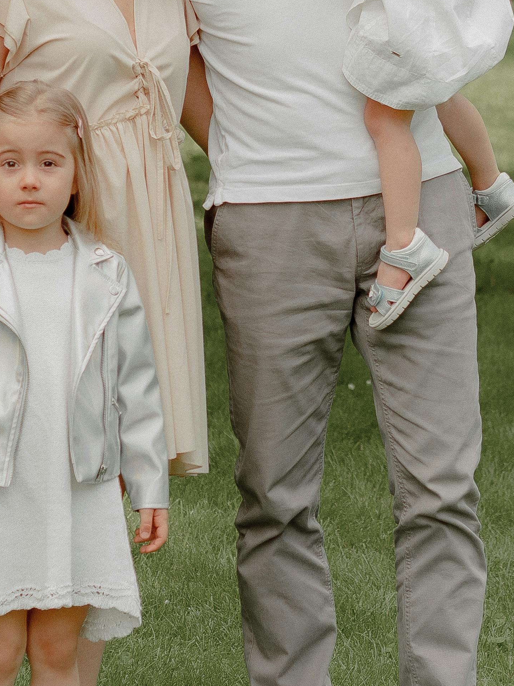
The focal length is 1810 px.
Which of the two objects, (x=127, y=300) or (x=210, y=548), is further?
(x=210, y=548)

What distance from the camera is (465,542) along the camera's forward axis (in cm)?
353

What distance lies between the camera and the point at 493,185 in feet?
12.3

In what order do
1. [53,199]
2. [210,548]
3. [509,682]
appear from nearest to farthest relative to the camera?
[53,199] < [509,682] < [210,548]

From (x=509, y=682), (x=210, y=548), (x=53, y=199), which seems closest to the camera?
(x=53, y=199)

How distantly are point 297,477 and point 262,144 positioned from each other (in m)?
0.66

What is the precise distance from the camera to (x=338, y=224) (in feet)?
11.2

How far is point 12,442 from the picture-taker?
318 centimetres

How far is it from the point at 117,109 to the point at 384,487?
98.8 inches

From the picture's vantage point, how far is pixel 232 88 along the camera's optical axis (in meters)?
3.44

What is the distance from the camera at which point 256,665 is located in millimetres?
3710

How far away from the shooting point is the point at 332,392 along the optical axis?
11.7 ft

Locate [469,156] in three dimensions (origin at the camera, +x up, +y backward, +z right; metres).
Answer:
(0.38, -3.69, 0.43)

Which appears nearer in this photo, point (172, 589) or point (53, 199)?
point (53, 199)

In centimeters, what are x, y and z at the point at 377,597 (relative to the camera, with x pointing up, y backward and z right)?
(-66, -480, 32)

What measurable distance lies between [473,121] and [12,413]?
1109 mm

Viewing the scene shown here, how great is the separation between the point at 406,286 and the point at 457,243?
0.18 metres

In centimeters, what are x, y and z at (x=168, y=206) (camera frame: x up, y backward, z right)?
(26, -344, -17)

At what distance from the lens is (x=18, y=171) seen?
10.4ft

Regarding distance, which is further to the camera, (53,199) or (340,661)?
(340,661)

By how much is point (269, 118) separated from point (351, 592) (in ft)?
5.89

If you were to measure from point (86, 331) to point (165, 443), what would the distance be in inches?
11.2

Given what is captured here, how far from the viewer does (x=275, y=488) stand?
3553 mm
